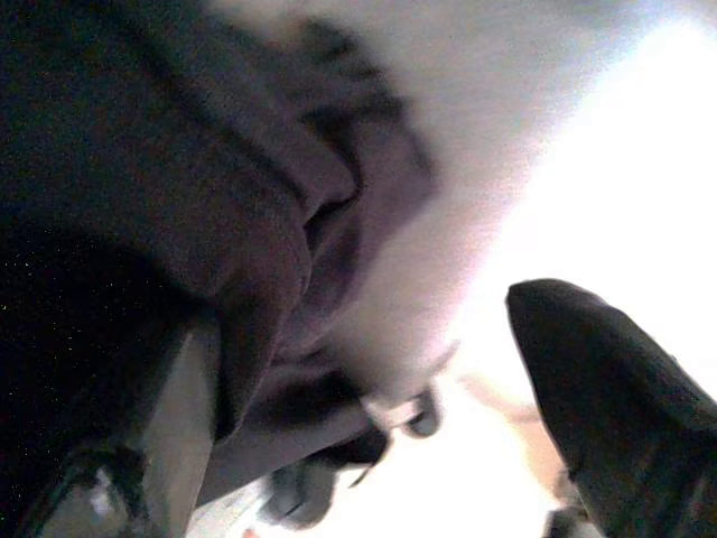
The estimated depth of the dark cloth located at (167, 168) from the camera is 8.1 cm.
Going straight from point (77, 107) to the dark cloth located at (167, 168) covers 1.7 cm.
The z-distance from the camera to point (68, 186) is 7.8 cm.
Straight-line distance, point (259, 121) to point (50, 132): 3.6 cm.
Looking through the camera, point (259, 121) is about 9.0 cm away.
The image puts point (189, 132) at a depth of 8.2 cm.
